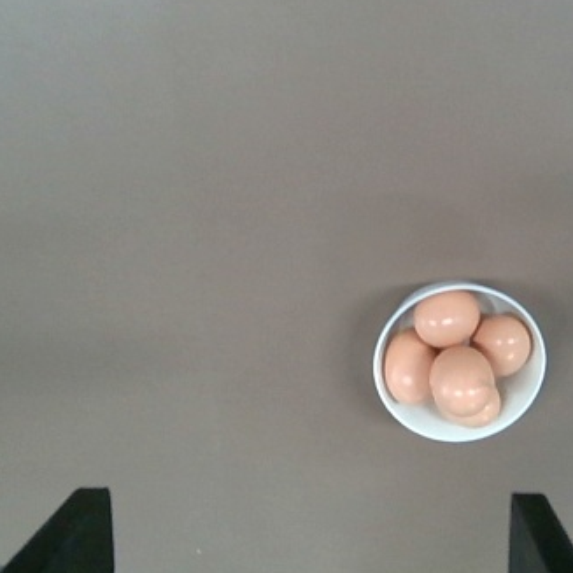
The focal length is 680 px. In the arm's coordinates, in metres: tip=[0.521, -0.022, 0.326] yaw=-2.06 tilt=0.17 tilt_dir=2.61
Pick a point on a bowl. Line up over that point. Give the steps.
Bowl: at (519, 389)
Where the gripper would land: (344, 212)
Error right in the image ~ 0.123 m
Error up in the image ~ -0.123 m
Image right, in the arm's axes = (cos(yaw), sin(yaw)) = (cos(-2.06), sin(-2.06)) = (-0.470, -0.883)
Image up, in the arm's axes = (-sin(yaw), cos(yaw)) = (0.883, -0.470)
Move = error right * image right + error up * image up = 0.123 * (-0.470, -0.883) + (-0.123) * (0.883, -0.470) = (-0.166, -0.051) m
Goal = tip + move = (0.521, -0.022) + (-0.166, -0.051) = (0.355, -0.073) m
Distance to move = sqrt((-0.166)**2 + (-0.051)**2) = 0.174 m
Lined up before the move (within 0.02 m)? 0.174 >= 0.02, so no
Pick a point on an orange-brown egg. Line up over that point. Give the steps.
Orange-brown egg: at (503, 340)
Where the gripper would land: (344, 212)
Error right in the image ~ 0.109 m
Error up in the image ~ -0.081 m
Image right, in the arm's axes = (cos(yaw), sin(yaw)) = (cos(-2.06), sin(-2.06)) = (-0.470, -0.883)
Image up, in the arm's axes = (-sin(yaw), cos(yaw)) = (0.883, -0.470)
Move = error right * image right + error up * image up = 0.109 * (-0.470, -0.883) + (-0.081) * (0.883, -0.470) = (-0.123, -0.058) m
Goal = tip + move = (0.521, -0.022) + (-0.123, -0.058) = (0.398, -0.080) m
Distance to move = sqrt((-0.123)**2 + (-0.058)**2) = 0.136 m
Lined up before the move (within 0.02 m)? 0.136 >= 0.02, so no
